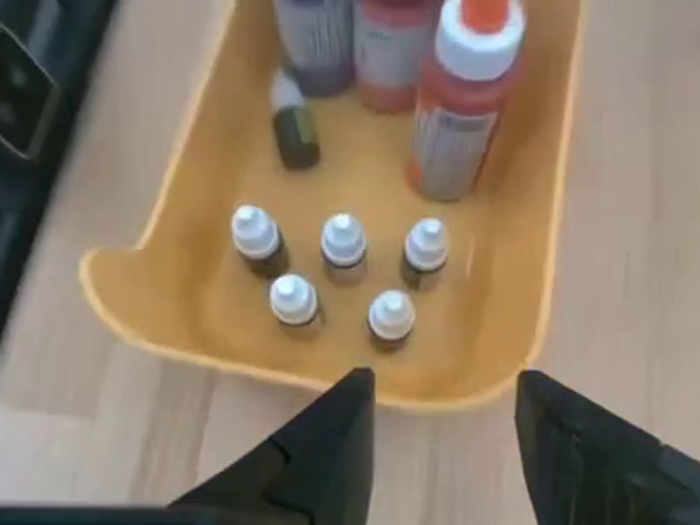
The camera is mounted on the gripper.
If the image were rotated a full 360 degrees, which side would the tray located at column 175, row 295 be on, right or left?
left

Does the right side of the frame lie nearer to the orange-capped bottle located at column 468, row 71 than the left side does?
yes

